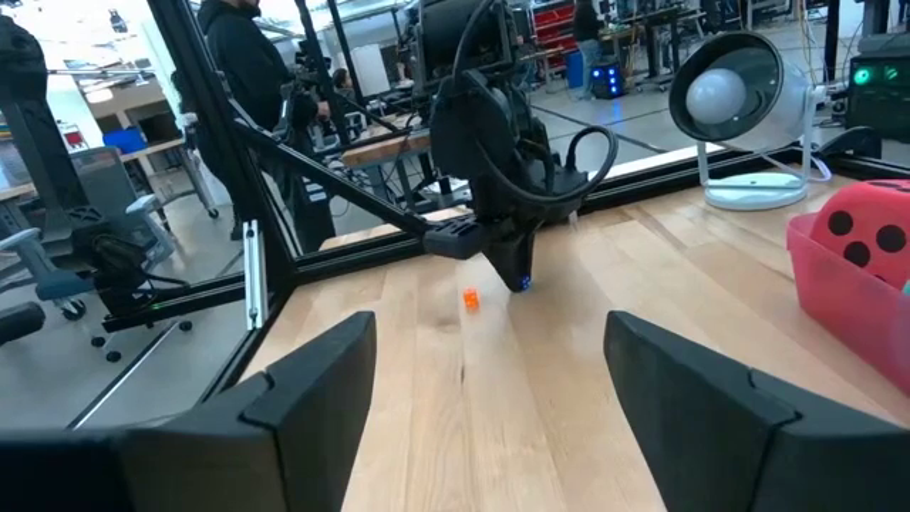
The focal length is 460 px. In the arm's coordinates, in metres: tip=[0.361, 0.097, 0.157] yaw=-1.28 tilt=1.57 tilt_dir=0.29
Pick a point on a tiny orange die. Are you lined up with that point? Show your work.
Tiny orange die: pixel (469, 299)
Going straight down, the gripper lands: below the picture
Offset right in the picture ~ -0.035 m
Offset up in the picture ~ 0.338 m
Picture right, in the arm's axes = (cos(yaw), sin(yaw)) = (cos(-1.28), sin(-1.28)) = (0.287, -0.958)
Picture up, in the arm's axes = (-sin(yaw), cos(yaw)) = (0.958, 0.287)
Move = offset right * picture right + offset up * picture up = -0.035 * (0.287, -0.958) + 0.338 * (0.958, 0.287) = (0.314, 0.131) m
Goal = tip + move = (0.361, 0.097) + (0.314, 0.131) = (0.675, 0.228) m
Length of the move = sqrt(0.314**2 + 0.131**2) = 0.340 m
Lined up (within 0.02 m)? 0.340 >= 0.02, so no
